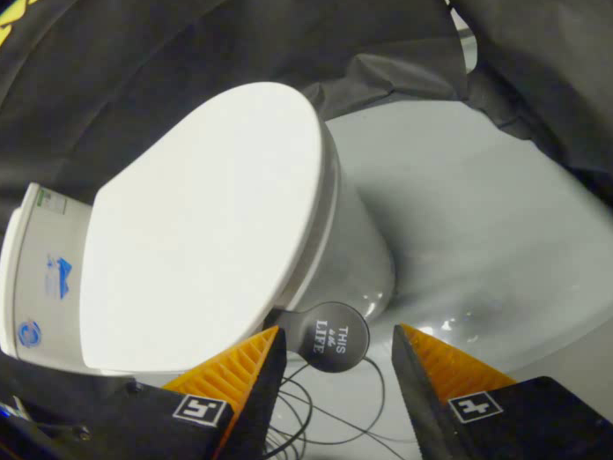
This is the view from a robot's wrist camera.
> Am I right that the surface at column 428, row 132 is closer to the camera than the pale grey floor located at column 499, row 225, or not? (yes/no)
no
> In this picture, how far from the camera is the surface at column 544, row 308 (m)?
~0.319 m
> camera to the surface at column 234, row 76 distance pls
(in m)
~0.766 m
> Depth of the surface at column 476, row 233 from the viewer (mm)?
~448 mm
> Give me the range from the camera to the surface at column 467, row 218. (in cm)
~47.0 cm
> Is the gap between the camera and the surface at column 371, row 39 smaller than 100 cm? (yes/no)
yes
